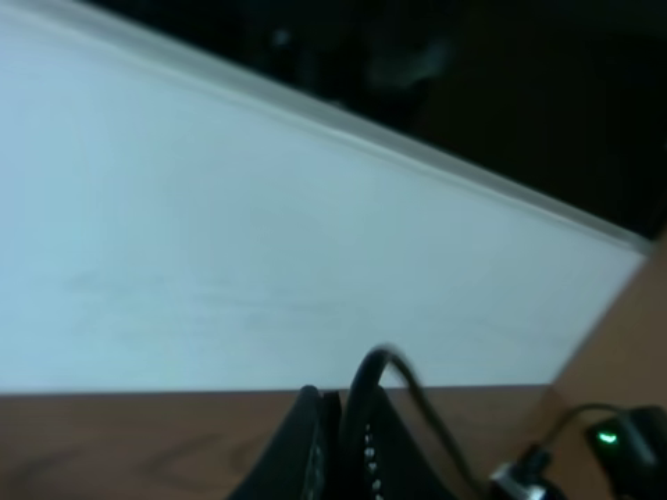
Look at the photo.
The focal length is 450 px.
**Question:** From where this photo was taken, how far away is the spot at 514,171 (centimeters)?
**Answer:** Somewhere near 68.7 cm.

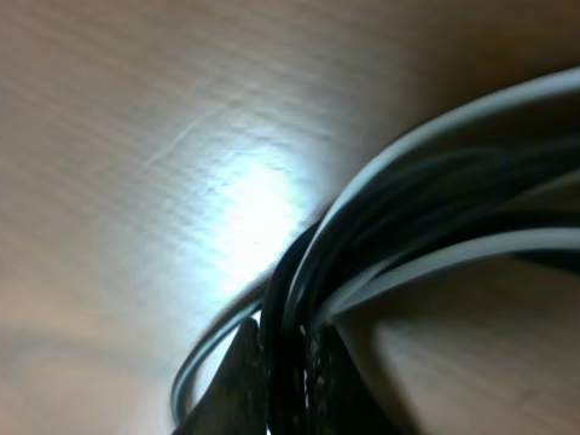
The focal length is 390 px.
**Question:** From where this photo was taken, how far away is the spot at 73,279 (centimeters)?
**Answer:** Somewhere near 11.5 cm.

